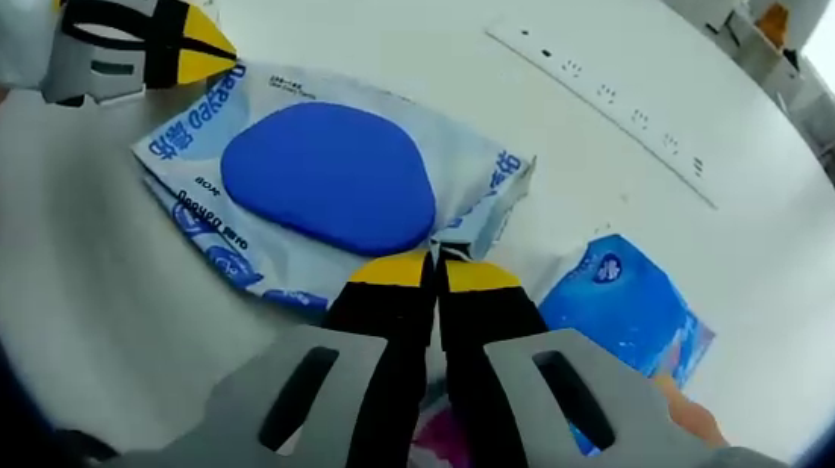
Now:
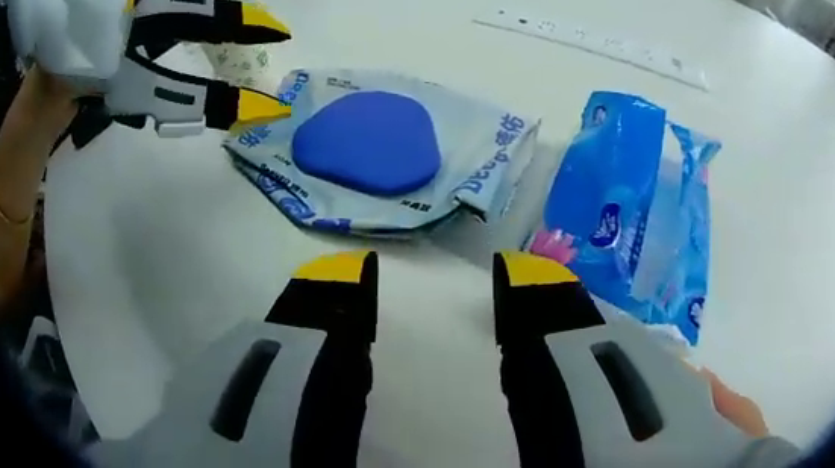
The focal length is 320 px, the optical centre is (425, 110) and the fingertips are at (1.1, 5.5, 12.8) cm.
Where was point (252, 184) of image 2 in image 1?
[167, 215]
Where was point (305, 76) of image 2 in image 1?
[241, 69]
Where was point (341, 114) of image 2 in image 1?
[290, 130]
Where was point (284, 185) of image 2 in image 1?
[213, 227]
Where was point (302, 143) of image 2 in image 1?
[235, 165]
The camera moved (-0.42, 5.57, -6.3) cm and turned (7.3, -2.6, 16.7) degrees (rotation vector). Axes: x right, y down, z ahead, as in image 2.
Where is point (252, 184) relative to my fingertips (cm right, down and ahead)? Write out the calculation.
Match in image 1: (167, 215)
Lens distortion: too large to triangulate
Estimated depth ≈ 20.7 cm
Right of the camera ≈ -12.8 cm
Down from the camera ≈ 5.4 cm
Offset = (right, down, depth) − fingertips = (-12.8, 5.4, 20.7) − (1.1, 5.5, 12.8) = (-13.9, -0.1, 7.9) cm
Between the fingers? no
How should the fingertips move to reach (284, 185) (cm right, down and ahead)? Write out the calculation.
Match in image 1: (213, 227)
Lens distortion: too large to triangulate
Estimated depth ≈ 19.0 cm
Right of the camera ≈ -9.2 cm
Down from the camera ≈ 4.9 cm
Offset = (right, down, depth) − fingertips = (-9.2, 4.9, 19.0) − (1.1, 5.5, 12.8) = (-10.3, -0.6, 6.2) cm
Between the fingers? no
